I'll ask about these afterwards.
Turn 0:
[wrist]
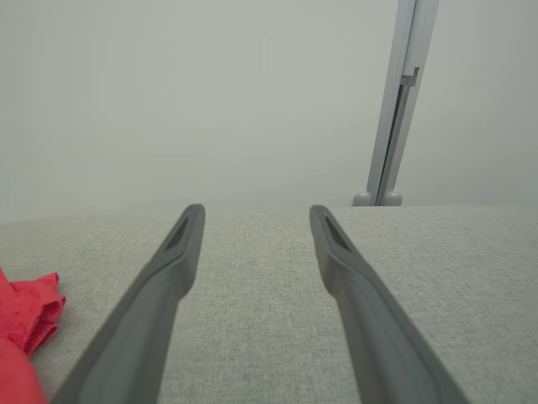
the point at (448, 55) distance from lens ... 48.6 cm
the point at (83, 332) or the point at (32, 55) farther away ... the point at (32, 55)
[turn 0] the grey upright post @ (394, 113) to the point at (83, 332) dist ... 58.5 cm
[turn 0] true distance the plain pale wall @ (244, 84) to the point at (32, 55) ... 39.4 cm
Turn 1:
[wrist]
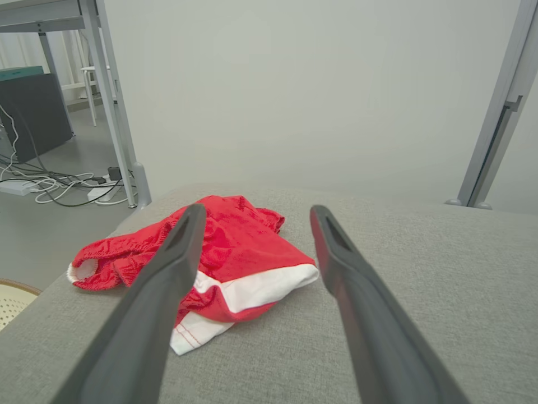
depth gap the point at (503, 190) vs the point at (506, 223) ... 27.0 cm
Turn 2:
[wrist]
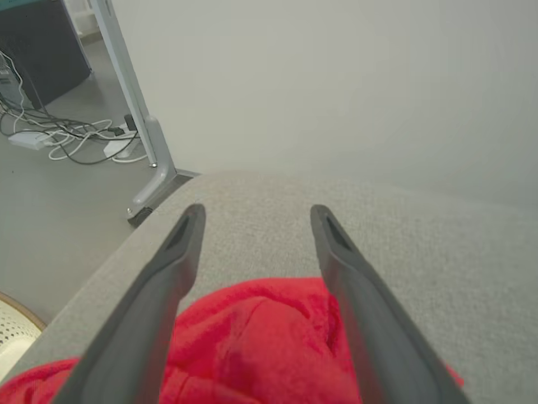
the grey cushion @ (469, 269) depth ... 19.5 cm
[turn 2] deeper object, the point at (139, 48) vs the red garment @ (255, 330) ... the point at (139, 48)
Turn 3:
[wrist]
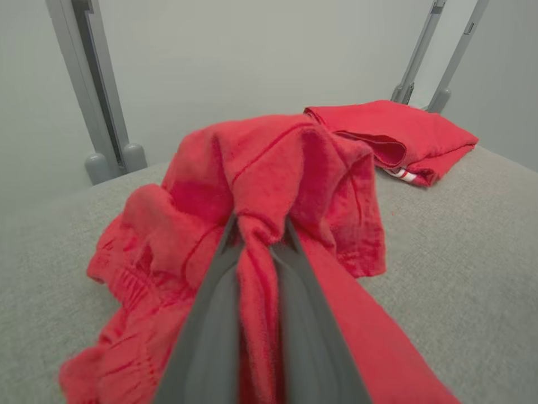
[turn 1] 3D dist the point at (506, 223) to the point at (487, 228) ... 4.2 cm
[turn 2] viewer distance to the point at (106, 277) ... 23.6 cm
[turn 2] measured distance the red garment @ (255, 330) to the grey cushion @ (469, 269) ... 16.5 cm
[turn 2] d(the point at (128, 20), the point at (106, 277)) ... 55.9 cm
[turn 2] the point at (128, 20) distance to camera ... 54.4 cm
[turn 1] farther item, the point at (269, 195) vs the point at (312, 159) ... the point at (312, 159)
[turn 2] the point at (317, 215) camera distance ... 9.8 cm
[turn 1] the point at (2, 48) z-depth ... 216.1 cm
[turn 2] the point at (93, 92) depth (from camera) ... 153.8 cm
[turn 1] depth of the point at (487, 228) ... 37.0 cm
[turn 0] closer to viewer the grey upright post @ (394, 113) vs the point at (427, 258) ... the point at (427, 258)
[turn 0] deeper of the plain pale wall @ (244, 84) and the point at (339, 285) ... the plain pale wall @ (244, 84)
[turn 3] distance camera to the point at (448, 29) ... 84.6 cm
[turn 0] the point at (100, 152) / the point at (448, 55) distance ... 70.7 cm
